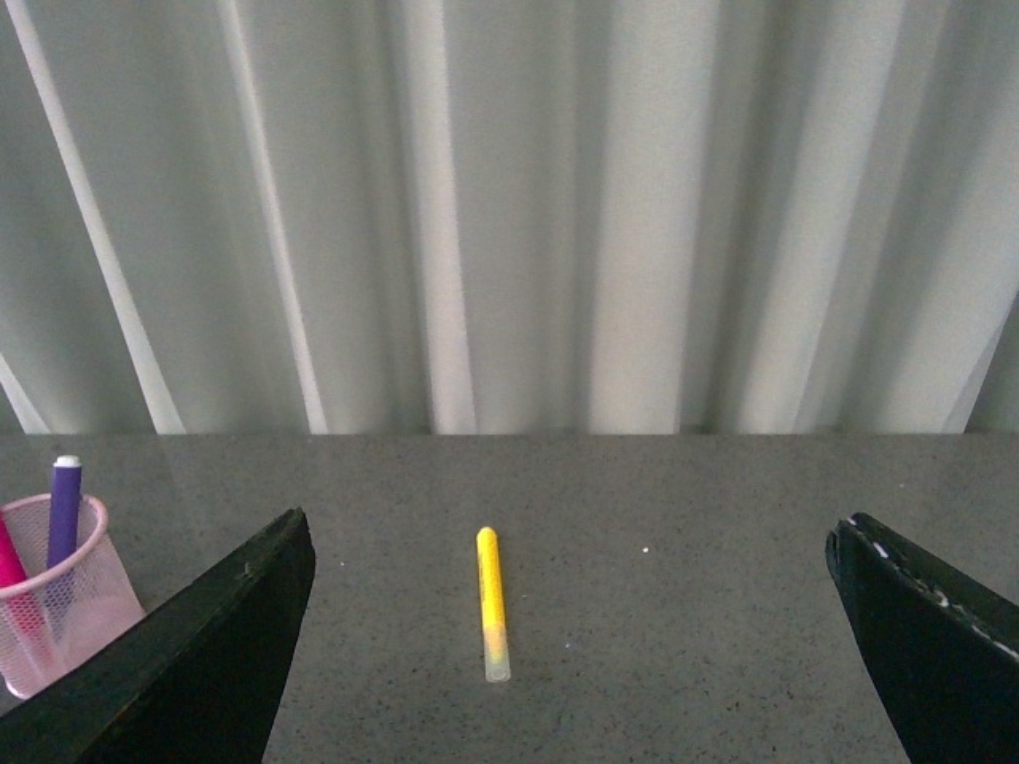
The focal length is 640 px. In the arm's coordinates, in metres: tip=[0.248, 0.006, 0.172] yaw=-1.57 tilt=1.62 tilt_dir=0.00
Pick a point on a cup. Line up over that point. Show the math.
Cup: pixel (46, 615)
Going straight down, the gripper lands: below the picture
Offset right in the picture ≈ -0.277 m
Offset up in the picture ≈ 0.180 m
Picture right, in the arm's axes = (cos(yaw), sin(yaw)) = (cos(-1.57), sin(-1.57)) = (0.001, -1.000)
Picture up, in the arm's axes = (-sin(yaw), cos(yaw)) = (1.000, 0.001)
Move = offset right · picture right + offset up · picture up = -0.277 · (0.001, -1.000) + 0.180 · (1.000, 0.001) = (0.180, 0.277) m
New position = tip + move = (0.248, 0.006) + (0.180, 0.277) = (0.428, 0.283) m
Distance to move = √(0.180² + 0.277²) = 0.330 m
Lined up before the move (within 0.02 m)? 0.330 ≥ 0.02, so no
